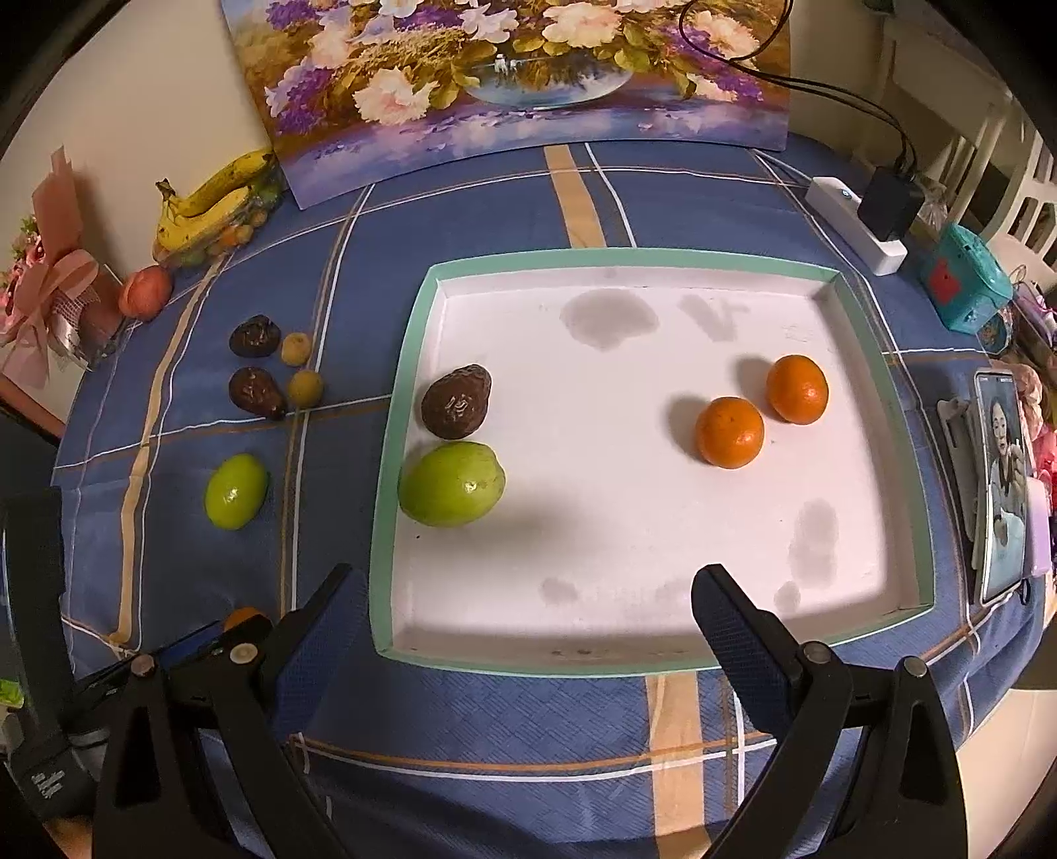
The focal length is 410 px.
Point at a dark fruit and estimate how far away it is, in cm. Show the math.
Pixel: (456, 402)
Opposite edges: (422, 422), (490, 388)
Size in the image = √((490 - 422)² + (422 - 388)²) = 76 px
True size ≈ 3.9 cm
Depth = focal length · true size / size in the image = 410 · 3.9 / 76 = 21.0 cm
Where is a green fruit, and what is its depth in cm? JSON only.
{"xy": [453, 484], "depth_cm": 17.8}
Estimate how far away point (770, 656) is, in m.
0.063
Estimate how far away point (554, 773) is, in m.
0.148
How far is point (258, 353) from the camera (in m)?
0.261
